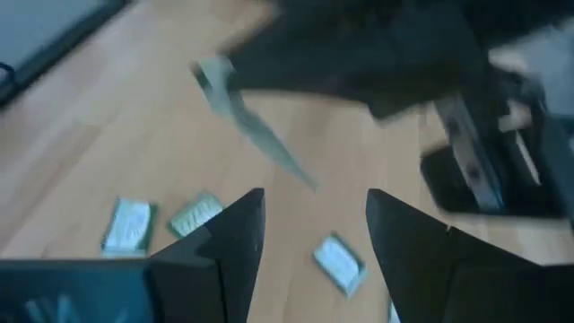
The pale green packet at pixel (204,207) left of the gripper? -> Yes
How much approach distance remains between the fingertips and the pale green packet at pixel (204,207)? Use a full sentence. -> Along the gripper's pointing direction, the pale green packet at pixel (204,207) lies ahead of the fingertips by 162 millimetres.
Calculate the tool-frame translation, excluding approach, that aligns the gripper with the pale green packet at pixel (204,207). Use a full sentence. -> The alignment correction needed for the pale green packet at pixel (204,207) in gripper coordinates is 94 millimetres to the left and 91 millimetres down.
